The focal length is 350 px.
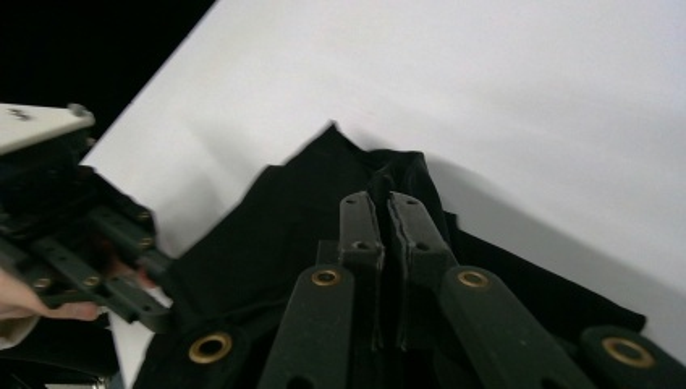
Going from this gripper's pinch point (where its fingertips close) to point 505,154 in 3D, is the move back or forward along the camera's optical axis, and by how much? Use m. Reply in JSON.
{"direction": "forward", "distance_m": 0.059}

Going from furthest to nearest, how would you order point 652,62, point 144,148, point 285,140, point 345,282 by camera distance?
point 144,148 > point 285,140 > point 652,62 > point 345,282

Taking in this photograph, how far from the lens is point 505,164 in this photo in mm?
169

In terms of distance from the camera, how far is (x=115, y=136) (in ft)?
1.655

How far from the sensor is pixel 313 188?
7.83 inches

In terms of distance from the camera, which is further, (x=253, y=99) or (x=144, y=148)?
(x=144, y=148)

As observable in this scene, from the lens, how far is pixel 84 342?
1.535 feet

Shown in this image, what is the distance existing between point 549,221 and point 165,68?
0.552 metres

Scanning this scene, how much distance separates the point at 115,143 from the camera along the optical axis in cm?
49.2

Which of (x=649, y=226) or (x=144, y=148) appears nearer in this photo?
(x=649, y=226)

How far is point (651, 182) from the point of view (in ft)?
0.440

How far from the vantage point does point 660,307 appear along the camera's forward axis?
11.8 centimetres

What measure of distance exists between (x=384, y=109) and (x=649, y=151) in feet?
0.450

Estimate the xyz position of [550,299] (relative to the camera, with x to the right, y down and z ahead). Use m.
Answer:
(0.070, 0.035, 0.117)

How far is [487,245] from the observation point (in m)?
0.155

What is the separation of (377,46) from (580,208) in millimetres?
182

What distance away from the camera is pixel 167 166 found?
367mm

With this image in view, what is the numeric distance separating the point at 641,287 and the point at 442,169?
9.4 centimetres

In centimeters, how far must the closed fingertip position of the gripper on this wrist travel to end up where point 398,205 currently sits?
1.4

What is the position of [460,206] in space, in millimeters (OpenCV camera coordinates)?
(58, 6, 172)

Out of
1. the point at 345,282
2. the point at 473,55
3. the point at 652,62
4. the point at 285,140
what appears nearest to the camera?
the point at 345,282

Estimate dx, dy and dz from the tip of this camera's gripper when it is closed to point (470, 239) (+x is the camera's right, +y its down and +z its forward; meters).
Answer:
(0.049, 0.014, 0.047)

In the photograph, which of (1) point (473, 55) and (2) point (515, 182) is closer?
(2) point (515, 182)

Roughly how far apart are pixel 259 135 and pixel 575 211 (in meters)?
0.234

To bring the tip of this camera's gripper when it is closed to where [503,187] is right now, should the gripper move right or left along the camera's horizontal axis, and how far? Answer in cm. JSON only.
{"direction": "right", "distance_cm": 6.7}

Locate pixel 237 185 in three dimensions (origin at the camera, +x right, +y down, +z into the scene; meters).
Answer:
(-0.084, -0.007, 0.282)

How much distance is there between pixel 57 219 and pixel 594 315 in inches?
10.77
